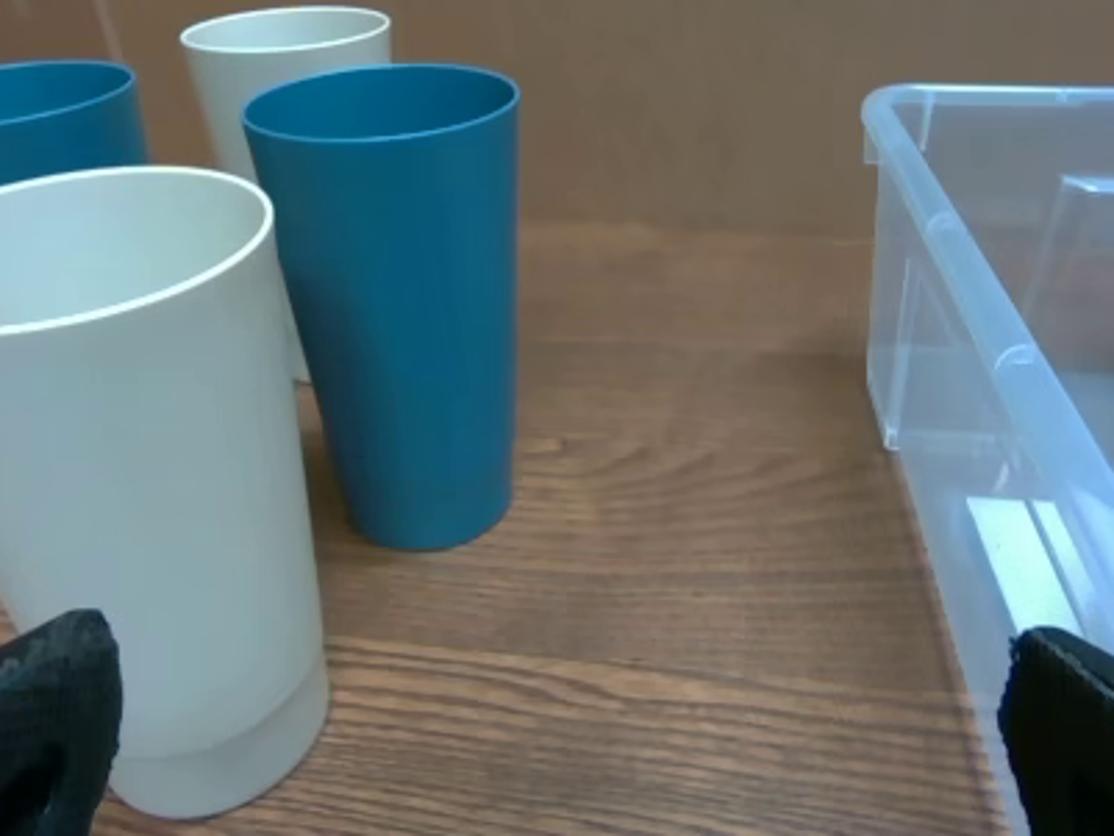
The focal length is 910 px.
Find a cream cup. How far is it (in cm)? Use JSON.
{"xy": [98, 462], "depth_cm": 18.6}
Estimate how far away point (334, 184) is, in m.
0.262
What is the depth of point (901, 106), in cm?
36.9
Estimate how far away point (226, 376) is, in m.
0.196
